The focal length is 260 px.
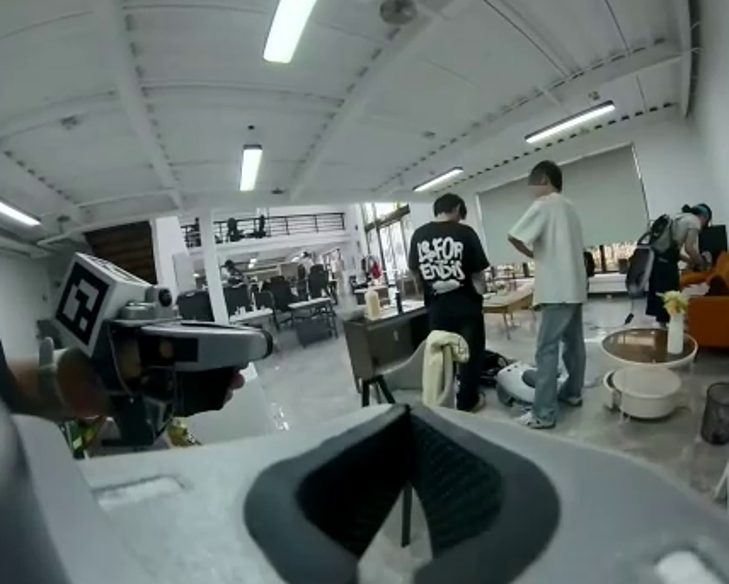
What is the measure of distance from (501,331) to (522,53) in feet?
11.461

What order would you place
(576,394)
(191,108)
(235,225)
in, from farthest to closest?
(235,225), (191,108), (576,394)

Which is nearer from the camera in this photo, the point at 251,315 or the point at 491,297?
the point at 491,297

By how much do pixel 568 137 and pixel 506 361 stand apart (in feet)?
14.528

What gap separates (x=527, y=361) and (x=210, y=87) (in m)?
4.070

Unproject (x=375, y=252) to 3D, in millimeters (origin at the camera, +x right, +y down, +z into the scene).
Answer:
(223, -817, 5338)

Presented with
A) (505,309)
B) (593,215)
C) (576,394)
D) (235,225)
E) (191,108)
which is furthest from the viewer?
(235,225)

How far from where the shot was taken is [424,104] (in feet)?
8.346

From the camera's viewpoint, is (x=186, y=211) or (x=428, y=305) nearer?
(x=428, y=305)

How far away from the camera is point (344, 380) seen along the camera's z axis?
2999mm

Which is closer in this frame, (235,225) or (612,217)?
(612,217)

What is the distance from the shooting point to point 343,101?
2.427 m

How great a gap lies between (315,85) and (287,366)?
3685 mm

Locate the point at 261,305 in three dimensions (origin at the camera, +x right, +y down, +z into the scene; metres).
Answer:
(-2.045, 0.275, 5.052)

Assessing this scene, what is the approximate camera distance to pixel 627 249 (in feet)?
10.551

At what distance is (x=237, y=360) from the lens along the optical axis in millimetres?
214

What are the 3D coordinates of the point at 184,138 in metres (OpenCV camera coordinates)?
(-2.130, -1.716, 2.465)

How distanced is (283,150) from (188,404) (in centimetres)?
381.6

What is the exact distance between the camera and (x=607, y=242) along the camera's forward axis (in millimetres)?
3410

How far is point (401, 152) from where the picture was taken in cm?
381.9

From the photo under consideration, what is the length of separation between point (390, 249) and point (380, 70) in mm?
3620

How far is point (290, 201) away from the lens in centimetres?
459.9

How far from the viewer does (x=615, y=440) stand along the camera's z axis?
95.9 centimetres
